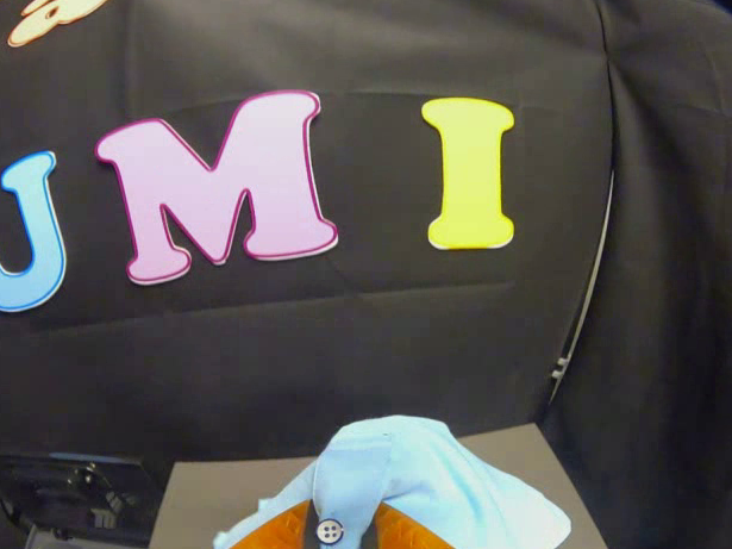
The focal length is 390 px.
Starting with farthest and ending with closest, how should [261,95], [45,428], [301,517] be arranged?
[45,428], [261,95], [301,517]

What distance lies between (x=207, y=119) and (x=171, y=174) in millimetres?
114

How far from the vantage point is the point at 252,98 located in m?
0.53

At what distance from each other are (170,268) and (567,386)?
908 mm

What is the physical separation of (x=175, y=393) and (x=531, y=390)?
2.553 feet

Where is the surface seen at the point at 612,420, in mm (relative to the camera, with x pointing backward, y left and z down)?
(-679, -555, 336)

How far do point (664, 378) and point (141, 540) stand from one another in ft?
3.12

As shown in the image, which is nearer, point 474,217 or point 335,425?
point 474,217

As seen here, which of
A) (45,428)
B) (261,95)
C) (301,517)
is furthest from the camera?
(45,428)

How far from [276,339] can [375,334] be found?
0.576 ft

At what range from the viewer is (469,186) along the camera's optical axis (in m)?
0.64

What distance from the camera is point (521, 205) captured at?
26.25 inches

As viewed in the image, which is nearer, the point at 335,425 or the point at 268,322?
the point at 268,322

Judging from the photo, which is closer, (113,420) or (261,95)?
(261,95)

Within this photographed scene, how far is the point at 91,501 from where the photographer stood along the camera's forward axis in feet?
1.11

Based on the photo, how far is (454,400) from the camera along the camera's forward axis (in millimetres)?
776

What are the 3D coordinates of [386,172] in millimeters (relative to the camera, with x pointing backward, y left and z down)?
(-609, -33, -190)

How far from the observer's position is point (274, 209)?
596 millimetres

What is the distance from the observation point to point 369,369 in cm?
70.7

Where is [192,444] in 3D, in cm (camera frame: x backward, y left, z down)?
(-68.3, 36.6, 39.5)

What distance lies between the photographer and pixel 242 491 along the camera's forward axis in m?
0.29

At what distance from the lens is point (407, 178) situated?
0.62 metres

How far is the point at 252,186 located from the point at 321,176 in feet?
0.35
